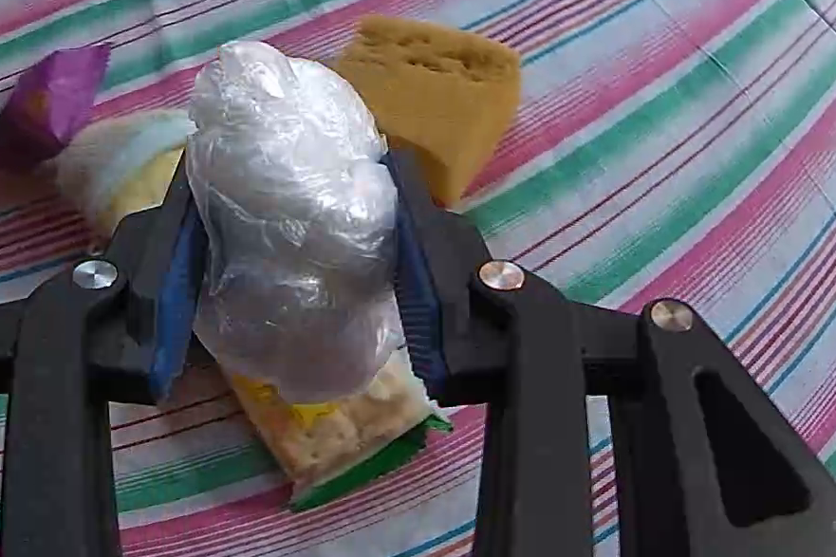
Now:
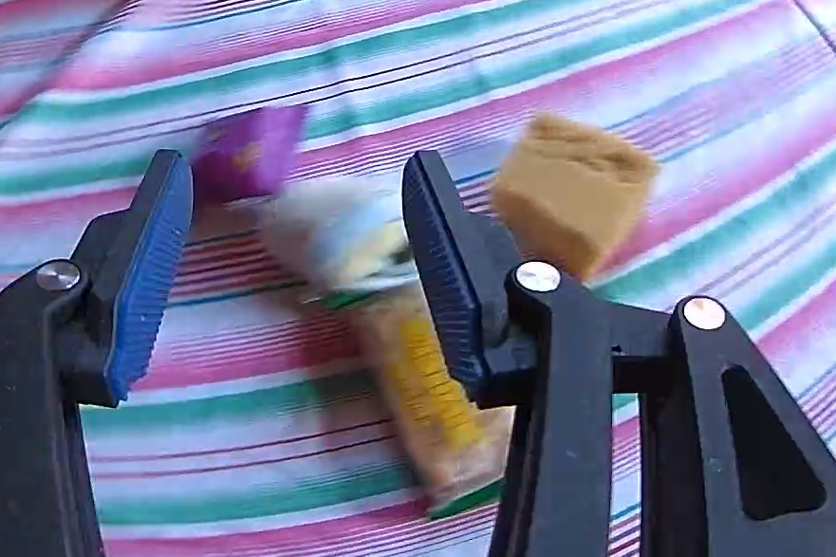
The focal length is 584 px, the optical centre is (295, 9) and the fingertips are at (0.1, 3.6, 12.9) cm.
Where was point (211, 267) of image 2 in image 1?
[28, 236]
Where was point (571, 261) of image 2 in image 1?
[430, 183]
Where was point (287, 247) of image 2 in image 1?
[77, 198]
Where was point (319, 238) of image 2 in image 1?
[94, 179]
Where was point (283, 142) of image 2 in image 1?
[81, 87]
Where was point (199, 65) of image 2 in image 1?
[13, 24]
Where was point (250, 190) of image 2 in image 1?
[53, 143]
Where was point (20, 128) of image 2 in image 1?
out of view
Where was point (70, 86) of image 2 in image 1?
out of view
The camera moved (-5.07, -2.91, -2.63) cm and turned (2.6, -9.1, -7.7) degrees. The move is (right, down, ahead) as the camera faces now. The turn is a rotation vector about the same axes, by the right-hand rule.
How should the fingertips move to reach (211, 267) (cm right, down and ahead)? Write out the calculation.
In image 1: (28, 236)
Lens distortion: too large to triangulate
Estimated depth ≈ 25.1 cm
Right of the camera ≈ -3.9 cm
Down from the camera ≈ 12.0 cm
From the fingertips = (right, down, depth) - fingertips = (-3.9, 12.0, 25.1) - (0.1, 3.6, 12.9) = (-4.0, 8.4, 12.2) cm
Would the fingertips close on that exact spot? no
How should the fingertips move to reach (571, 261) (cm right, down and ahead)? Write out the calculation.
In image 1: (430, 183)
Lens distortion: too large to triangulate
Estimated depth ≈ 21.0 cm
Right of the camera ≈ 11.7 cm
Down from the camera ≈ 10.6 cm
From the fingertips = (right, down, depth) - fingertips = (11.7, 10.6, 21.0) - (0.1, 3.6, 12.9) = (11.6, 7.0, 8.1) cm
Would the fingertips close on that exact spot? no
